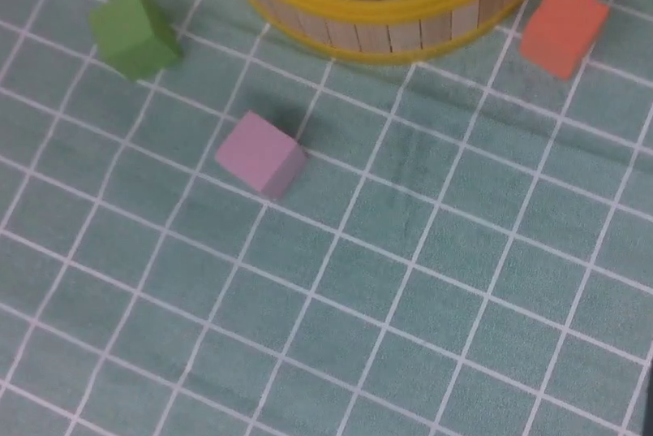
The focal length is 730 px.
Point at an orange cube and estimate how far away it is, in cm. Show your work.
Position in the image: (567, 22)
Opposite edges: (534, 12), (590, 46)
Apparent span = √((590 - 534)² + (46 - 12)²) = 66 px
True span ≈ 3.8 cm
Depth = focal length × true span / apparent span = 730 × 3.8 / 66 = 42.0 cm
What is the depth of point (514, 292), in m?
0.44
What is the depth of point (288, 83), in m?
0.48
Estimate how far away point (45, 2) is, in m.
0.51
